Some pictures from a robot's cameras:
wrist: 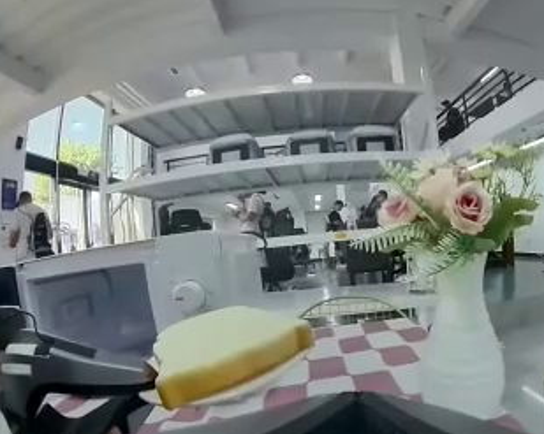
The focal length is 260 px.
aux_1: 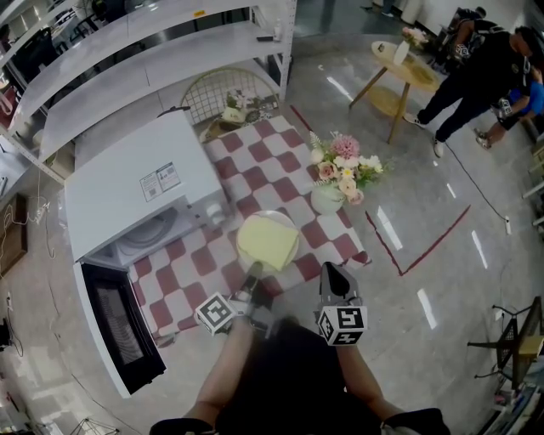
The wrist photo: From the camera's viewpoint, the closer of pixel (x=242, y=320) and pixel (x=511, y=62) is pixel (x=242, y=320).
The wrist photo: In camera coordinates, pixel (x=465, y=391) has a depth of 0.18 m.
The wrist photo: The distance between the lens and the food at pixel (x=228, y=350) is 0.17 m.
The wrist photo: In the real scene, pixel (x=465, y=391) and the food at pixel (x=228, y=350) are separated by 0.23 m, point to point.
